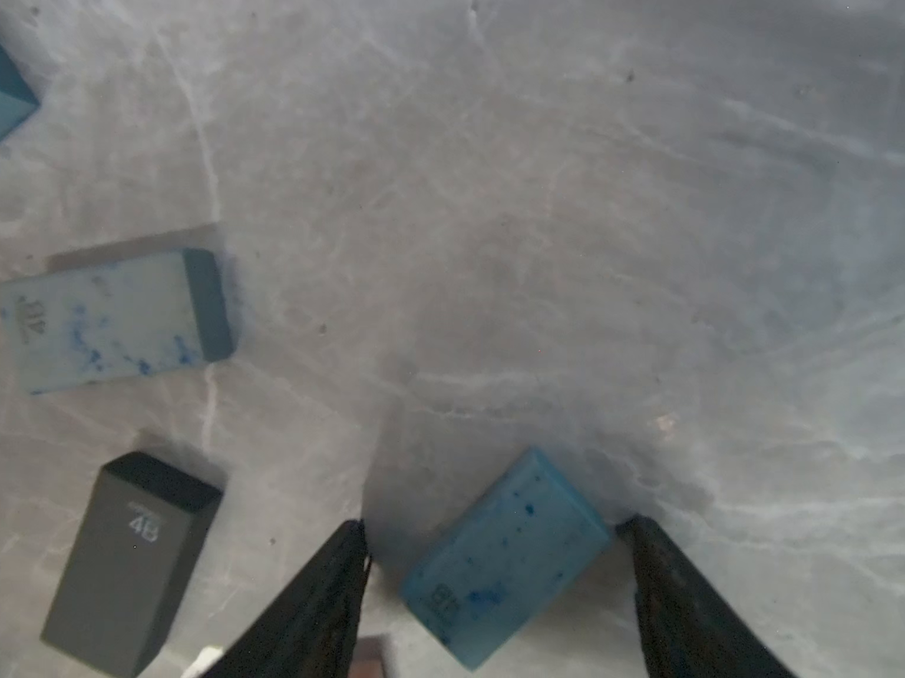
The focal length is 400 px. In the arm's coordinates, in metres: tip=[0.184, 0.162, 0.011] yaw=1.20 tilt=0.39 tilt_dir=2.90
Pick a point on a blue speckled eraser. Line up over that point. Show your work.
Blue speckled eraser: at (507, 558)
Going straight down, the gripper lands at: (500, 542)
Gap right in the image ≈ 0.002 m
Gap up in the image ≈ 0.001 m
Image right, in the arm's axes = (cos(yaw), sin(yaw)) = (cos(1.20), sin(1.20)) = (0.362, 0.932)
Image up, in the arm's axes = (-sin(yaw), cos(yaw)) = (-0.932, 0.362)
Move = gap right * image right + gap up * image up = 0.002 * (0.362, 0.932) + 0.001 * (-0.932, 0.362) = (0.000, 0.002) m
Target = tip + move = (0.184, 0.162) + (0.000, 0.002) = (0.184, 0.164) m
Distance to move = sqrt(0.000^2 + 0.002^2) = 0.002 m
Lined up before the move (within 0.02 m)? 0.002 < 0.02, so yes
